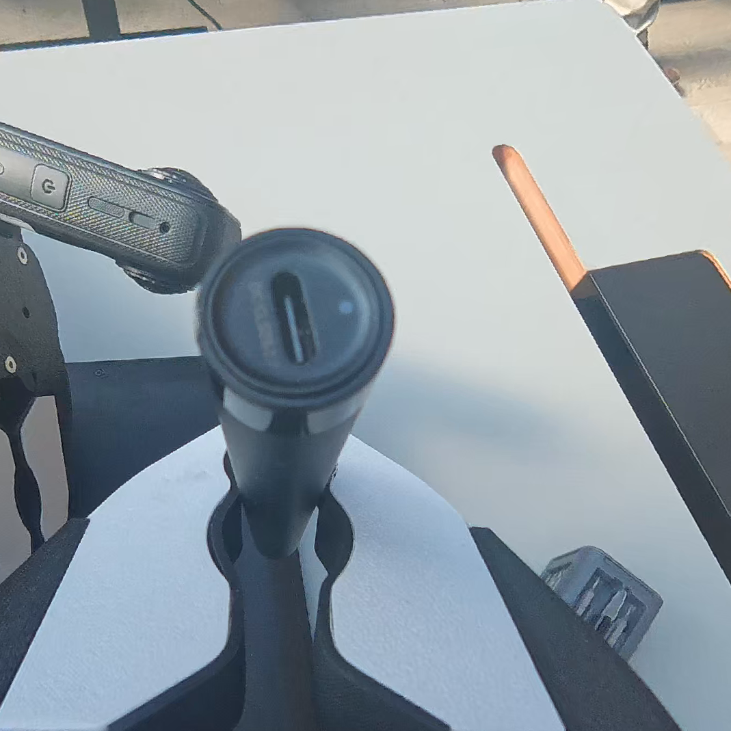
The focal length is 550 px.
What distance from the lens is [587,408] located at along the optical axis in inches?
13.56

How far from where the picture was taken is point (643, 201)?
1.478ft

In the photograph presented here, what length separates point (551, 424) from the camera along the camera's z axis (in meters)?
0.333

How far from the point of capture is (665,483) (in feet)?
1.074

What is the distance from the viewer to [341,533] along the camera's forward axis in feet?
0.307

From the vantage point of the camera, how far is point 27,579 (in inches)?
2.79

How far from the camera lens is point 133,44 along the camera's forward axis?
43.5 centimetres

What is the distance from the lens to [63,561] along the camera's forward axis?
0.075m

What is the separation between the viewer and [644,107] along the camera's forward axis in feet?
1.668
